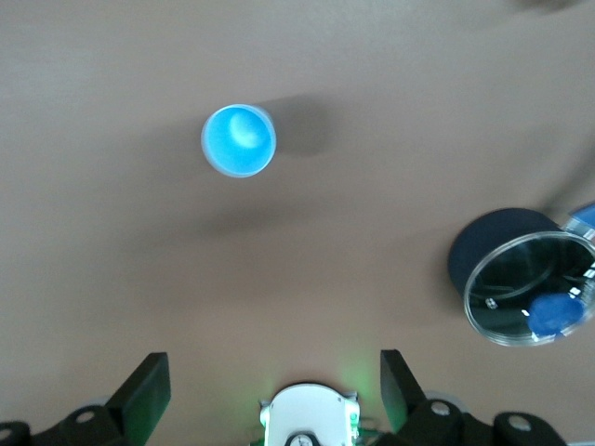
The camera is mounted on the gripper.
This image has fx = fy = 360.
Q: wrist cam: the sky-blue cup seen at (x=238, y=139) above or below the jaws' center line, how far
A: Up by 132 mm.
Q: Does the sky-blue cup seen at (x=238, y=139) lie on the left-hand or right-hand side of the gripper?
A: Left.
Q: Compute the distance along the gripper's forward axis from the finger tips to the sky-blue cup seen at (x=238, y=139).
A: 306 mm.
